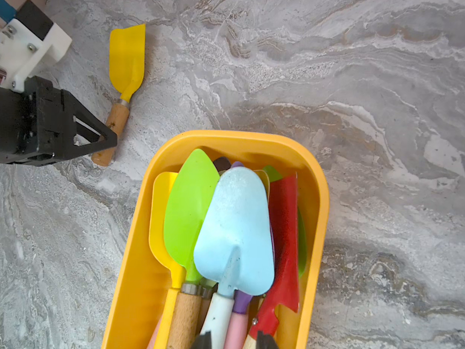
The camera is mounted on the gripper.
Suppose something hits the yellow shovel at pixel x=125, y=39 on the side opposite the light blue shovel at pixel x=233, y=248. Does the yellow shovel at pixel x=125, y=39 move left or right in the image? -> Right
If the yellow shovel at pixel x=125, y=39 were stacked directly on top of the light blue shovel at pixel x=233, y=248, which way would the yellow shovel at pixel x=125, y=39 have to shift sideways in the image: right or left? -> Right
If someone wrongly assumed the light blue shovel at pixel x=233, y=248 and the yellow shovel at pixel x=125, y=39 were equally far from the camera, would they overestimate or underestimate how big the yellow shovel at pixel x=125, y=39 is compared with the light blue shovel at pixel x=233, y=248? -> Underestimate
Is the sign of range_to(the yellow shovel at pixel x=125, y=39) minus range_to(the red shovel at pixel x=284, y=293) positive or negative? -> Positive
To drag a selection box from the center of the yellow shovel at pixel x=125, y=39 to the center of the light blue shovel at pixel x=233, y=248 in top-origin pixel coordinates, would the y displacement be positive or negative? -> Positive
